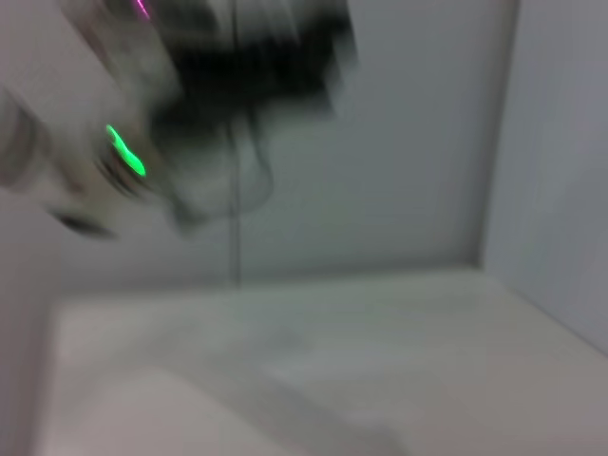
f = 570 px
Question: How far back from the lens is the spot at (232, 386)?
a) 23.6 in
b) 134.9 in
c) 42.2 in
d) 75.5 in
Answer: a)

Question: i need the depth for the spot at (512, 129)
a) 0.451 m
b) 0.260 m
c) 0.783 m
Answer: c)

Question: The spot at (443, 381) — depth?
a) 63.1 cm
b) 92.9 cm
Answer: a)

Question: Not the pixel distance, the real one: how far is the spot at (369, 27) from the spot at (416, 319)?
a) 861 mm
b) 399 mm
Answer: b)

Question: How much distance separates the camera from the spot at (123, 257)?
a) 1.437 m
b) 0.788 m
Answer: b)

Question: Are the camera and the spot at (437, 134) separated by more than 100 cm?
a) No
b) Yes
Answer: a)

